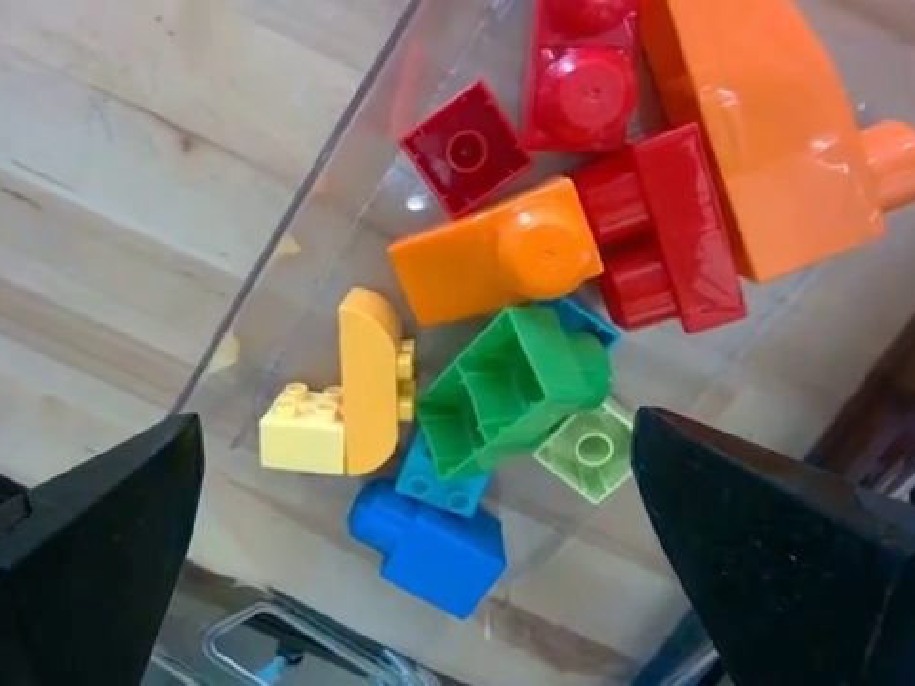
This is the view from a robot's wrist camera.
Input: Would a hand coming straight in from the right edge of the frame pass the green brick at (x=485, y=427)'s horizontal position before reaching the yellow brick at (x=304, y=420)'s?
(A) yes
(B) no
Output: (A)
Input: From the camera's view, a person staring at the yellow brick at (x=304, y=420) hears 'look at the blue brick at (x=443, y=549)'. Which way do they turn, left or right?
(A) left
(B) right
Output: (B)
